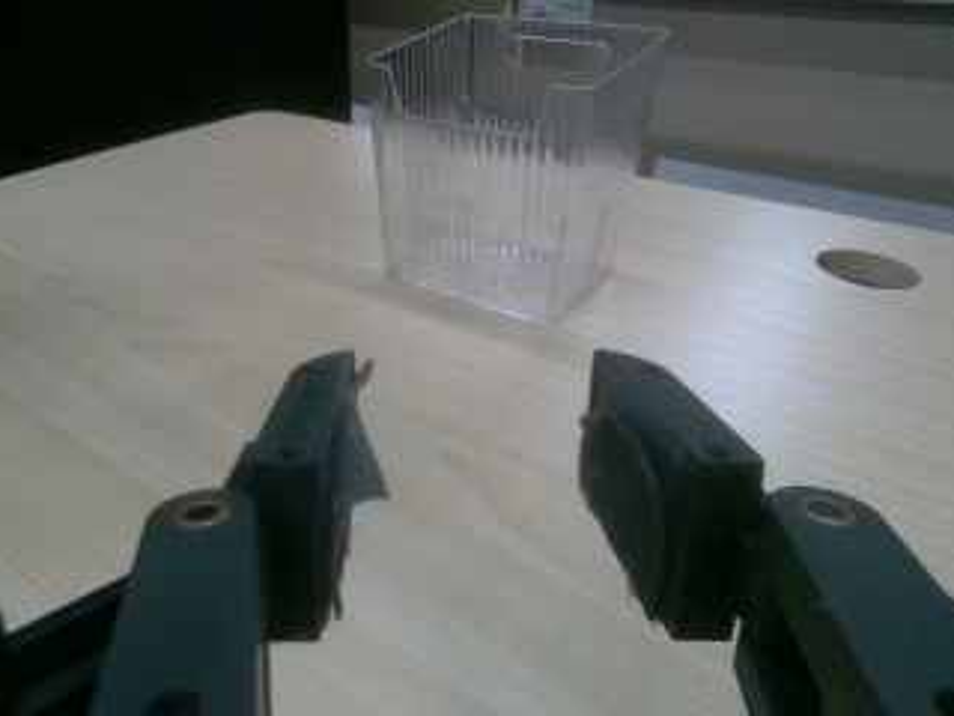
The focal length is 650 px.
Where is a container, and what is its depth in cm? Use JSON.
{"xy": [508, 96], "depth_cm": 34.0}
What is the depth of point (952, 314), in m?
0.30
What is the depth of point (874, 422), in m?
0.24
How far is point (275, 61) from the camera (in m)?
1.07
